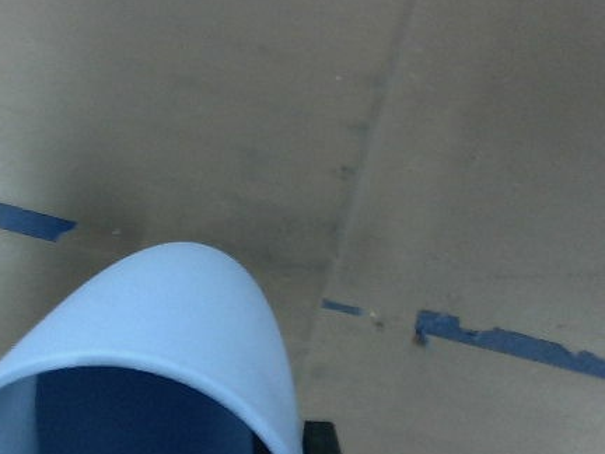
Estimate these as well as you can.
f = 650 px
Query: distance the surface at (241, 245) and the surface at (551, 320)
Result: That's roughly 13.8cm.
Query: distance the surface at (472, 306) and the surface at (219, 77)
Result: That's roughly 14.4cm.
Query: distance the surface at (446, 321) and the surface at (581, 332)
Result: That's roughly 6.1cm.
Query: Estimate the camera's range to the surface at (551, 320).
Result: Maybe 29.0cm.
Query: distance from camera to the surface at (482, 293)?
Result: I'd estimate 28.4cm.
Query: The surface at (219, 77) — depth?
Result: Close to 25.4cm.
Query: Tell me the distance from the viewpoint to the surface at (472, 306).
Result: That's 28.4cm.
